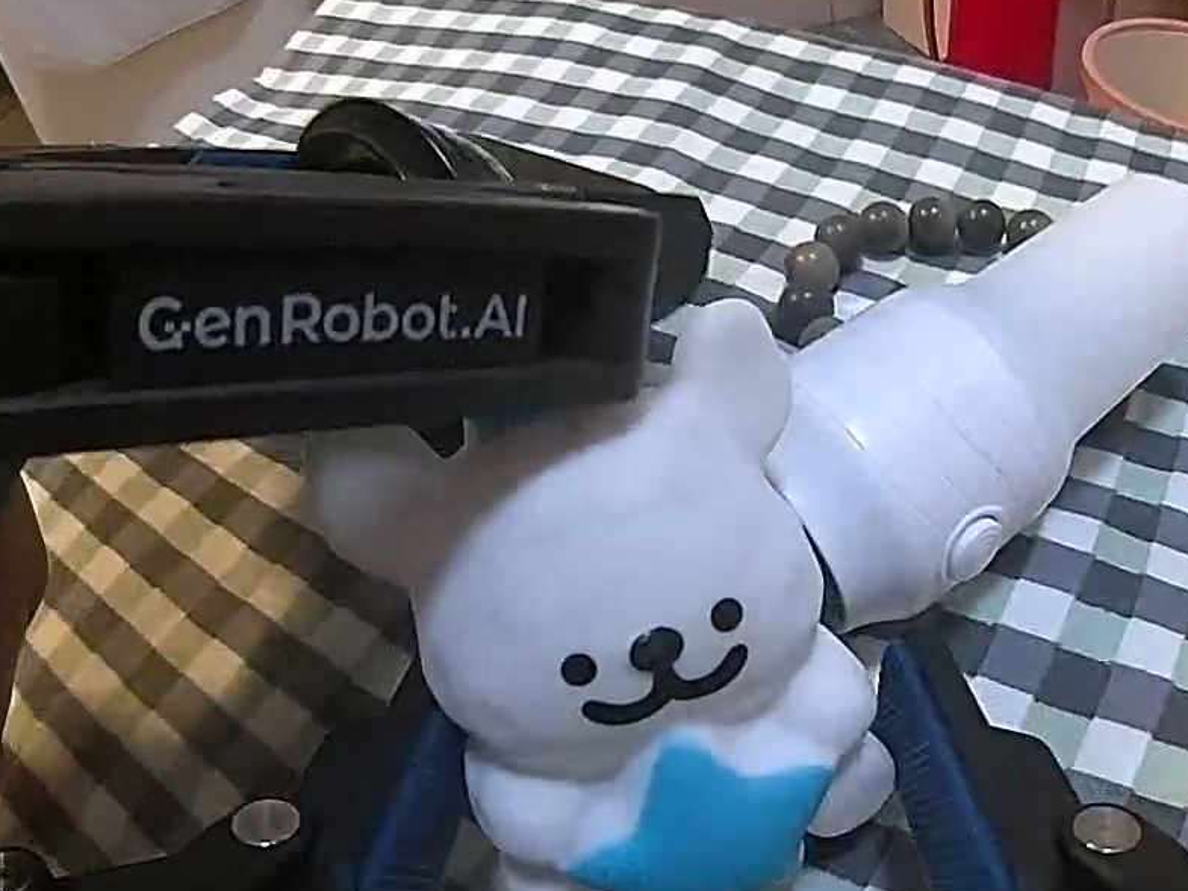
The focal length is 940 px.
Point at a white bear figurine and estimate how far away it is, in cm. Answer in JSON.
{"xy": [615, 592], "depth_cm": 9.1}
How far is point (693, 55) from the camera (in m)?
0.265
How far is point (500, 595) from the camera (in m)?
0.091
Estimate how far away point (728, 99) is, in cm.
25.3
